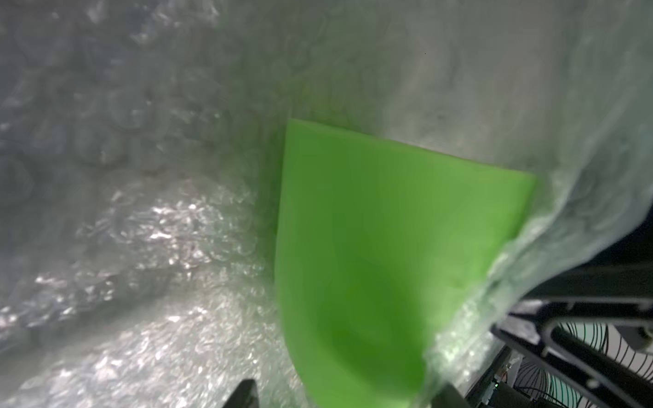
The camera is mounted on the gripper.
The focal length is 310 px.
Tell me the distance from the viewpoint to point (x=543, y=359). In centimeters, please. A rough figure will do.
10
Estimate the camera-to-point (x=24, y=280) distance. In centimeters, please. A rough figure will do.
8
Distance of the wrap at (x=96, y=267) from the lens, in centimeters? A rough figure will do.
9
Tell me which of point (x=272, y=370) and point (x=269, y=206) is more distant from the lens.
point (x=272, y=370)
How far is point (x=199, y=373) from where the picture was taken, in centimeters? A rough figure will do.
12
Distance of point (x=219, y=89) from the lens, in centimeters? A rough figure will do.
9
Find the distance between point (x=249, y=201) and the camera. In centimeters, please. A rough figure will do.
11
